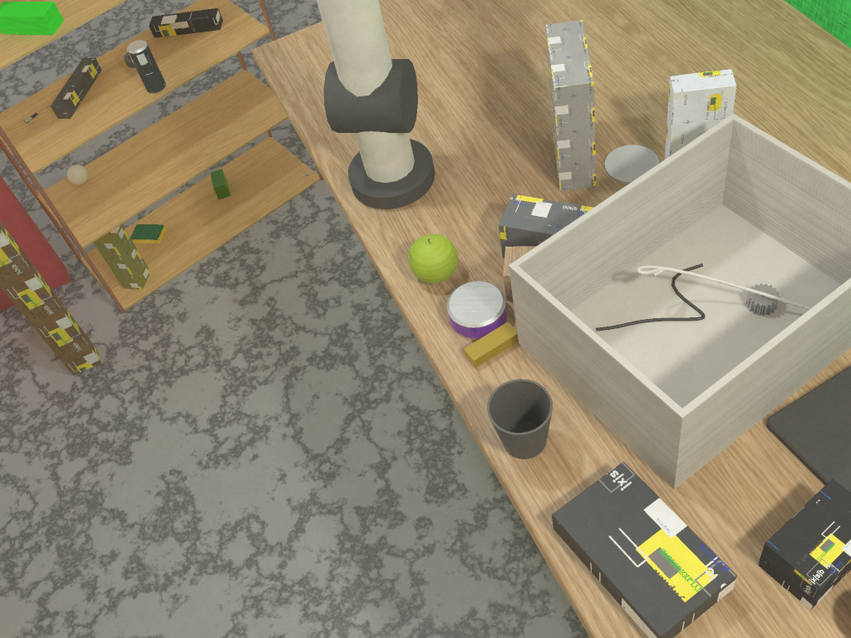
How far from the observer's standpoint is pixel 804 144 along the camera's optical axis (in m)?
1.446

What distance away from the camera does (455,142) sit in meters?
1.578

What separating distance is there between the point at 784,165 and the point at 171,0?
3122 mm

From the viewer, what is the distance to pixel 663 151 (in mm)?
1486

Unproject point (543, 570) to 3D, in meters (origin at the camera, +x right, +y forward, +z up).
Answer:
(0.261, 2.039, -0.558)

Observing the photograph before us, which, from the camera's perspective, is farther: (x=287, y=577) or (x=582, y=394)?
(x=287, y=577)

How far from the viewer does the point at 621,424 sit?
115.4 centimetres

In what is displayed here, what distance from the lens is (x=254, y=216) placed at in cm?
287.1

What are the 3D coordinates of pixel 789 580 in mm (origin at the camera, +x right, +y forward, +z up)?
(402, 1015, -289)

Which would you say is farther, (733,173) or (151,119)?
(151,119)

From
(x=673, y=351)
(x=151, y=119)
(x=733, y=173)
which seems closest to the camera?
(x=673, y=351)

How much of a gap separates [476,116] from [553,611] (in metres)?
1.069

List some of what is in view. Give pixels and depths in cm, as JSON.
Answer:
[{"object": "coaster", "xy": [630, 163], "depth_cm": 147.6}]

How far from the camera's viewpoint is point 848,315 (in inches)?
44.31

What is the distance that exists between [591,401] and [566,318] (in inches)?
5.71

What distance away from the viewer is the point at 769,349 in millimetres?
1032

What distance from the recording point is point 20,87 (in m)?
3.524

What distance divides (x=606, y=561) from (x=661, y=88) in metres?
0.881
